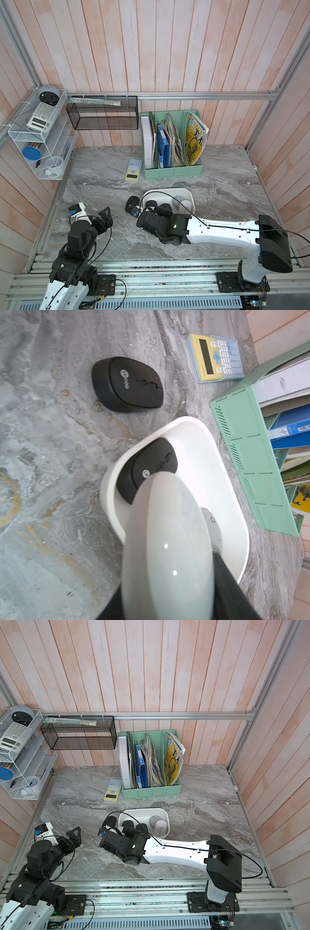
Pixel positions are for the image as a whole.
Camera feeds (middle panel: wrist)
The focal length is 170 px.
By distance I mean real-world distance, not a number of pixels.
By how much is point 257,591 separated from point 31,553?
0.471m

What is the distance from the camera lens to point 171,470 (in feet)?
0.781

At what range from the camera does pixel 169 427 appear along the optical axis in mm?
193

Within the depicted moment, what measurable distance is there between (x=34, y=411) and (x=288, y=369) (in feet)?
1.165

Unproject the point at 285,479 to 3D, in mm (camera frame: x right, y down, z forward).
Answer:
(287, 29, 345)

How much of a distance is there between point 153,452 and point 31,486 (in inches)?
4.95

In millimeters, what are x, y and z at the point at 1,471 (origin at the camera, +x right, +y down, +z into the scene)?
(-133, 5, 175)

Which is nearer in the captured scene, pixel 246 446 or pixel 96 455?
pixel 96 455

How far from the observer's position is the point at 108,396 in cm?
20.6

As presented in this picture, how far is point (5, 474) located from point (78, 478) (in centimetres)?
5.8

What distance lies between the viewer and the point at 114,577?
0.721 feet

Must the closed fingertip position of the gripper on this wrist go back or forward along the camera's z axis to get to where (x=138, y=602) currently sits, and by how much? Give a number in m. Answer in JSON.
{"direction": "back", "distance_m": 0.033}

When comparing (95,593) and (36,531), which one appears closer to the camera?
(36,531)

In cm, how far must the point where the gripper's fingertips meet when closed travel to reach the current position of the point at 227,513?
21.6

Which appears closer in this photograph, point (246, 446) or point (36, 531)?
point (36, 531)

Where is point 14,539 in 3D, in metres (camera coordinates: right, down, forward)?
(-0.123, 0.062, 0.177)

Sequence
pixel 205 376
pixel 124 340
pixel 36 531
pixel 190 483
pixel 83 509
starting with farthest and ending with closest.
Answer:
pixel 205 376 > pixel 190 483 > pixel 124 340 > pixel 83 509 > pixel 36 531

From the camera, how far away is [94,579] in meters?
0.208

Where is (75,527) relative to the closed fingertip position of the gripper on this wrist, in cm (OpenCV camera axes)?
(-9.8, 1.2, 10.6)

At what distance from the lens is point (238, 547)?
27.8 cm

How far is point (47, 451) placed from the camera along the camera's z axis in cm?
19.3

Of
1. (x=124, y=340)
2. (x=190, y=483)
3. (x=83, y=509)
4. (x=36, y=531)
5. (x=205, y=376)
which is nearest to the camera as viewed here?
(x=36, y=531)

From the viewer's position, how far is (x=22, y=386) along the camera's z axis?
0.186m

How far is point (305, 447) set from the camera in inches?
11.58

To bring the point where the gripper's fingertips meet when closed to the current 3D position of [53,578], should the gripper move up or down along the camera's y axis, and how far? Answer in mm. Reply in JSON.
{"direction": "down", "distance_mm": 55}

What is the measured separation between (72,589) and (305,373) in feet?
1.362

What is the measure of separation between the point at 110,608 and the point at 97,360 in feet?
0.735
